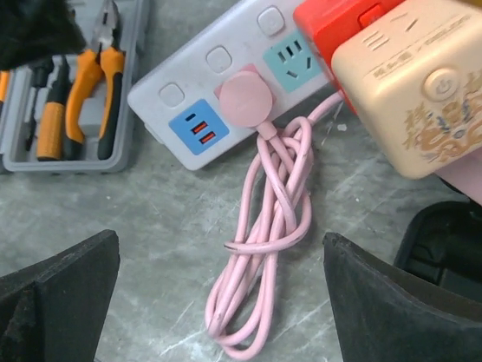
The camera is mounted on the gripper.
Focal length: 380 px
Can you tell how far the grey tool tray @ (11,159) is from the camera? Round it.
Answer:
34cm
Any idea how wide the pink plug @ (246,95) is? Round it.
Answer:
4cm
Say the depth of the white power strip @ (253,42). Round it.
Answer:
24cm
